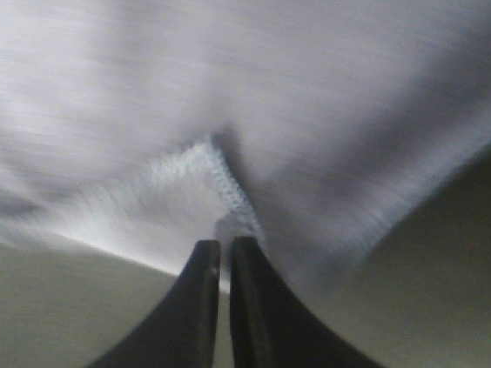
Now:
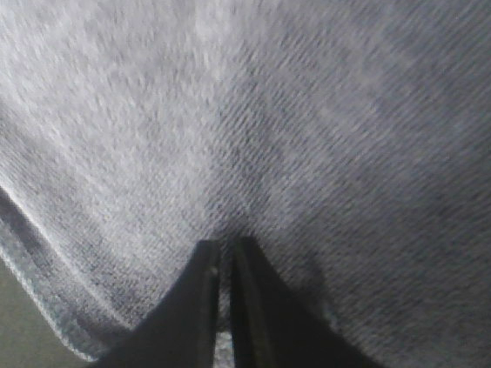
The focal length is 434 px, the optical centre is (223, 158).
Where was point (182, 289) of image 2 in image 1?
on the gripper
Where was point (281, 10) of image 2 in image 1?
out of view
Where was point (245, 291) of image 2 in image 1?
on the gripper
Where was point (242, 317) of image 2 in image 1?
on the gripper
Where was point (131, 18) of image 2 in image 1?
out of view
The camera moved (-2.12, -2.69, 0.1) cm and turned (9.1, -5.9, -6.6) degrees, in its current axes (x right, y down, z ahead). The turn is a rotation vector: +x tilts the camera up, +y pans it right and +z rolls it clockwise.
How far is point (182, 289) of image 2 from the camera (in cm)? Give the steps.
Same point in image 1: it moves with the camera, so can't triangulate
Depth ≈ 8.9 cm
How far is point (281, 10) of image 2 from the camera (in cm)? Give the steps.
Same point in image 1: out of view, so can't triangulate
Depth ≈ 11.3 cm
